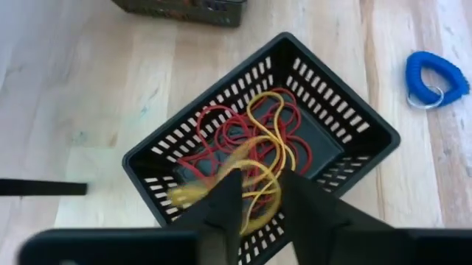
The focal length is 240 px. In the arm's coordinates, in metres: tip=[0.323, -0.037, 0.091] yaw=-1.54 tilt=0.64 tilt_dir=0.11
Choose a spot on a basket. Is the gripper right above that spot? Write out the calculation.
Basket: pixel (351, 138)
Where the gripper would land: (257, 189)
Gap right in the picture ≈ 0.080 m
Gap up in the picture ≈ 0.041 m
Picture right, in the arm's axes = (cos(yaw), sin(yaw)) = (cos(-1.54), sin(-1.54)) = (0.031, -1.000)
Picture up, in the arm's axes = (-sin(yaw), cos(yaw)) = (1.000, 0.031)
Move = gap right × picture right + gap up × picture up = 0.080 × (0.031, -1.000) + 0.041 × (1.000, 0.031) = (0.043, -0.079) m
New position = tip + move = (0.323, -0.037) + (0.043, -0.079) = (0.366, -0.116) m
Distance to move = √(0.043² + (-0.079)²) = 0.090 m
Lined up (within 0.02 m)? 0.090 ≥ 0.02, so no
